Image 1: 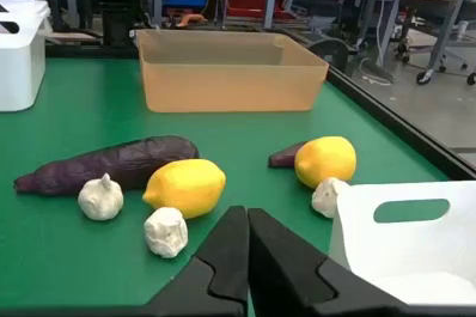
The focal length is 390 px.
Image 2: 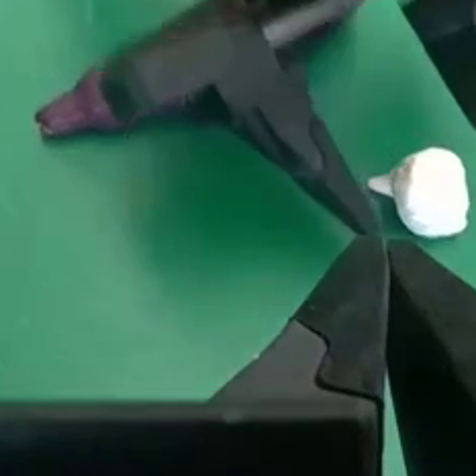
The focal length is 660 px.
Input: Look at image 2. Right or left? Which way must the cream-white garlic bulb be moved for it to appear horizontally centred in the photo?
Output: left
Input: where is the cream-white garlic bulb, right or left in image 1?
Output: left
